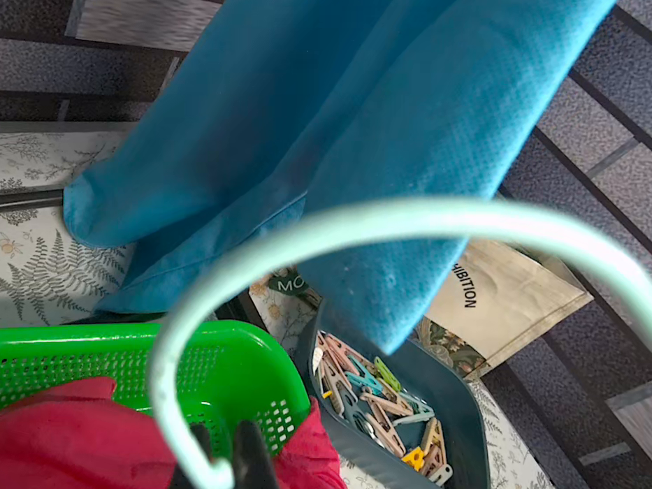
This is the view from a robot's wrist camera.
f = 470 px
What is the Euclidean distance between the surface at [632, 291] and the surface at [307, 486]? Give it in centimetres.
About 38.9 cm.
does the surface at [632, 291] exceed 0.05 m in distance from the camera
Yes.
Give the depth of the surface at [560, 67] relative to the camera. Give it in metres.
About 0.135 m.
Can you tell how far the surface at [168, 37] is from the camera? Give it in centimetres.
About 61.1 cm.
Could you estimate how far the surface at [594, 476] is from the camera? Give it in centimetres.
About 84.1 cm.
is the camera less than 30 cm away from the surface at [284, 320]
No.
